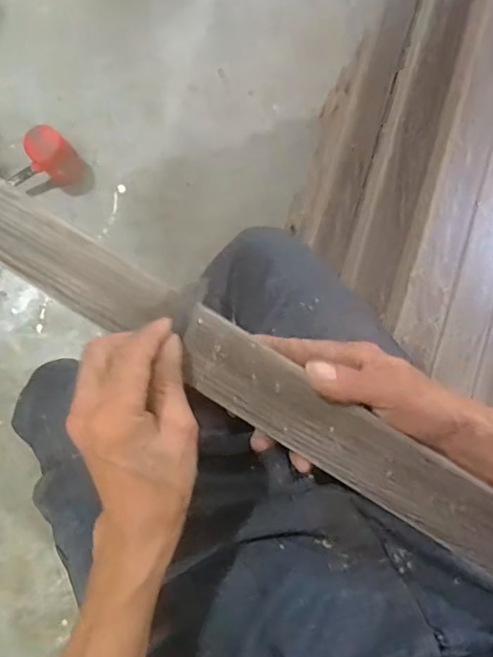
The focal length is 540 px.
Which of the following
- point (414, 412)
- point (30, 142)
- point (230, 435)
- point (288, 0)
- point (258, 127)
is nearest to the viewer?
point (414, 412)

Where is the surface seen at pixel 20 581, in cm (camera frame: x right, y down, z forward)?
(-47.0, 52.8, 103.0)

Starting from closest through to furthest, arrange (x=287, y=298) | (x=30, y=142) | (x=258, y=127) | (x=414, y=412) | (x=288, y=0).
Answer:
(x=414, y=412) → (x=287, y=298) → (x=30, y=142) → (x=258, y=127) → (x=288, y=0)

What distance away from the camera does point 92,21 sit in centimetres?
131.5

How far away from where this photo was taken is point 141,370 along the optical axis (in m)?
0.312

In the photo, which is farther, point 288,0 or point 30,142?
point 288,0

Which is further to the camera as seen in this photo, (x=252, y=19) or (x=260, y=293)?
(x=252, y=19)

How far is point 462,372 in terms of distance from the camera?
24.98 inches

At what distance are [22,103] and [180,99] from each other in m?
0.370

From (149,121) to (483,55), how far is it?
775 mm

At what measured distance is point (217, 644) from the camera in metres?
0.354

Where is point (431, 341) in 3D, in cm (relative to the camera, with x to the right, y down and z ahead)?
(21.0, 1.9, 63.9)

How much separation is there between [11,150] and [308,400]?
1.138 m

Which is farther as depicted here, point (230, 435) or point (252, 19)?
point (252, 19)

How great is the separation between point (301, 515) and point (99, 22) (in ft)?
4.308

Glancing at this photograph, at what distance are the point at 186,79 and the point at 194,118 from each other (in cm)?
11.1

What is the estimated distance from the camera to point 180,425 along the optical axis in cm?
32.1

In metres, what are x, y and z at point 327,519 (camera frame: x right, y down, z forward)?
(0.062, 0.153, 0.419)

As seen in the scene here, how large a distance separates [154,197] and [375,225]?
25.21 inches

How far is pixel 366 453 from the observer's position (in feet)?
1.204

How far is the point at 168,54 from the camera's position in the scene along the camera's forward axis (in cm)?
131.8

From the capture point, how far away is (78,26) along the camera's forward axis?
1314 millimetres

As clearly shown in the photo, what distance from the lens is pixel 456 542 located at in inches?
14.41
